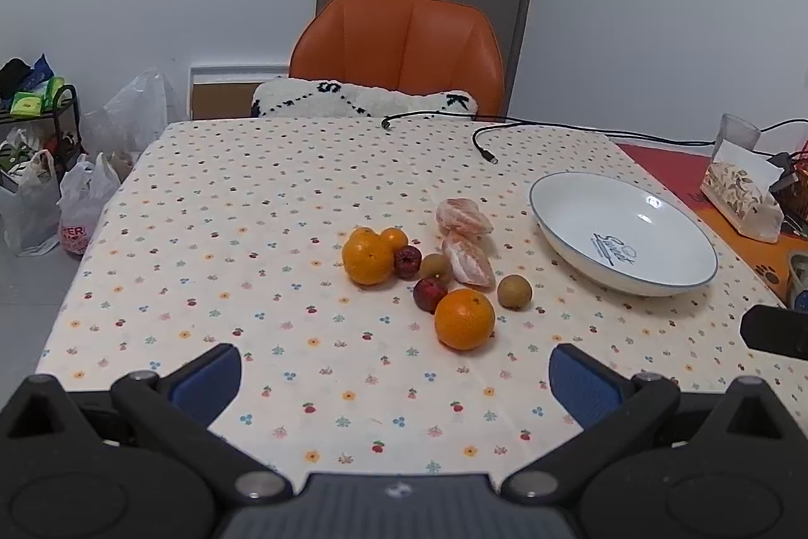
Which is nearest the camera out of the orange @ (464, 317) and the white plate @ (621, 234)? orange
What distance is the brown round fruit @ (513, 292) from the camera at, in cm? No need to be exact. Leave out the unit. 35
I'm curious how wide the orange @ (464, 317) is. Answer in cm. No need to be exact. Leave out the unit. 4
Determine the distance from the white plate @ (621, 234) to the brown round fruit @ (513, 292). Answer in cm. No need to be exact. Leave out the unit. 20
